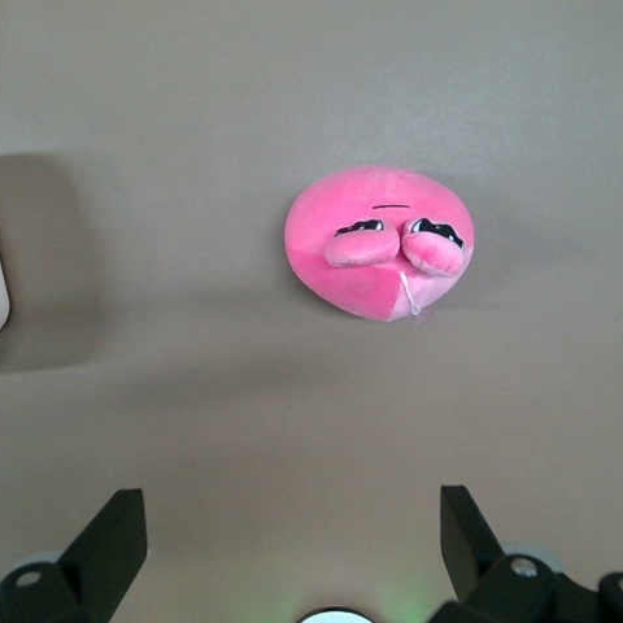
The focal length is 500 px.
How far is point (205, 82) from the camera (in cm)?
54.8
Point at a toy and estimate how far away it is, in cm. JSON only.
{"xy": [379, 239], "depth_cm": 40.0}
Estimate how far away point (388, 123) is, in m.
0.552
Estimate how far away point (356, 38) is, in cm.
53.4
